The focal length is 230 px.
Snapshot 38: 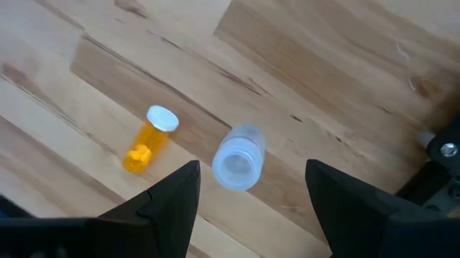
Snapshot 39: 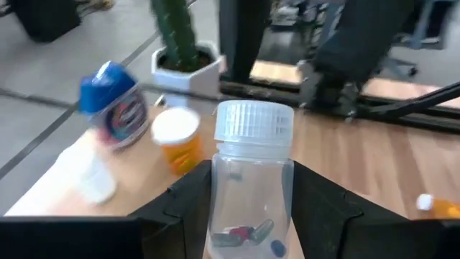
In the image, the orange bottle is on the right.
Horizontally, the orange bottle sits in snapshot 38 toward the left.
